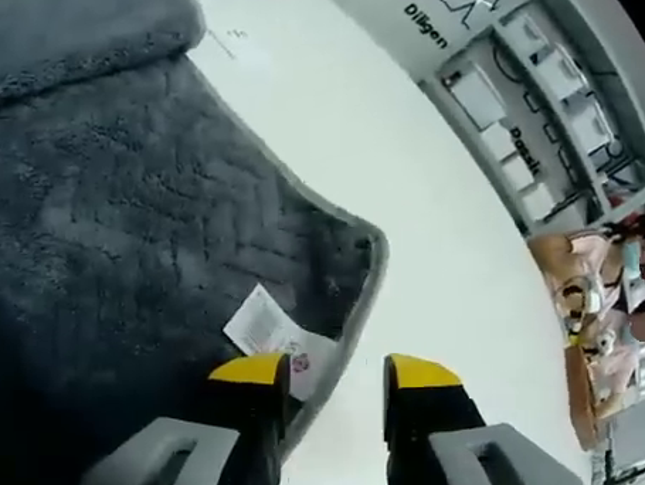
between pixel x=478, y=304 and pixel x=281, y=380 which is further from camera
Pixel x=478, y=304.

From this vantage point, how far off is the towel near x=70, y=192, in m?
0.091 m.

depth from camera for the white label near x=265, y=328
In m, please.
0.128 m.

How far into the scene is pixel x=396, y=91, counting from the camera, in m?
0.494 m.

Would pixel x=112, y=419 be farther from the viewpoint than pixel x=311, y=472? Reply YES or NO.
NO.

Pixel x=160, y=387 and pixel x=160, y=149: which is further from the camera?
Pixel x=160, y=149.

